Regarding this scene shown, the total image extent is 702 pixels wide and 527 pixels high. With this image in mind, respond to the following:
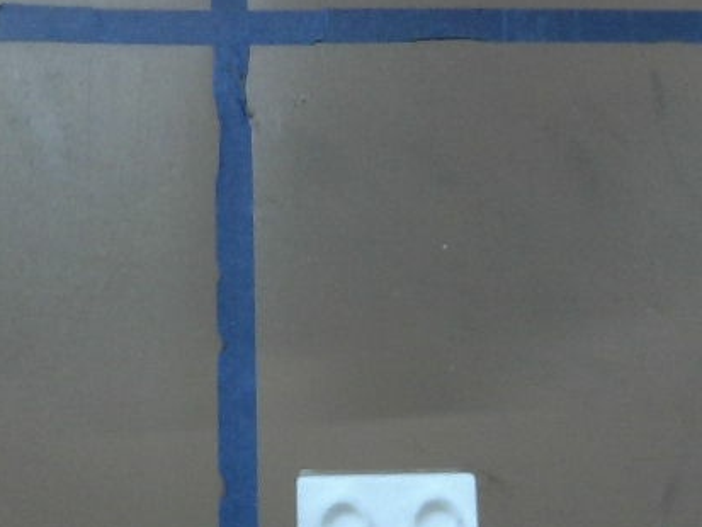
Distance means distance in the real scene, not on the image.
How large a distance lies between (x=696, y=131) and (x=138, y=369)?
16.7cm

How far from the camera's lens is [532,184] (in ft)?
0.72

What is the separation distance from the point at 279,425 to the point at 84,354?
0.05m

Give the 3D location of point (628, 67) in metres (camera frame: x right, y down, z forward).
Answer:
(0.078, -0.055, 0.230)

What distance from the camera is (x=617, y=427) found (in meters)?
0.21

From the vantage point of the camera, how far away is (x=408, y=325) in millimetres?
210

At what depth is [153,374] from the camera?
201 mm

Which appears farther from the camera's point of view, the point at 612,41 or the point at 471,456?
the point at 612,41

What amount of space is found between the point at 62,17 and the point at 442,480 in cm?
16.1

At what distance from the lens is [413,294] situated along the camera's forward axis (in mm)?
212

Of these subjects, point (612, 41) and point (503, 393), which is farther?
point (612, 41)

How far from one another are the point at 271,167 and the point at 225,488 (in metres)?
0.09

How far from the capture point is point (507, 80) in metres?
0.23

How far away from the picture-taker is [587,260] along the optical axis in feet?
0.72

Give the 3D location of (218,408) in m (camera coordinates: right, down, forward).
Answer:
(-0.034, 0.038, 0.202)

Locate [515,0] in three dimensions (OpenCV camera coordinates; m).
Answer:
(0.047, -0.074, 0.230)

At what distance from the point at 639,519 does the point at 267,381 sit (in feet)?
0.34

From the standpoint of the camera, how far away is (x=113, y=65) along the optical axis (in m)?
0.21

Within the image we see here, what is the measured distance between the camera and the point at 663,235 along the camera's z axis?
22.2 centimetres
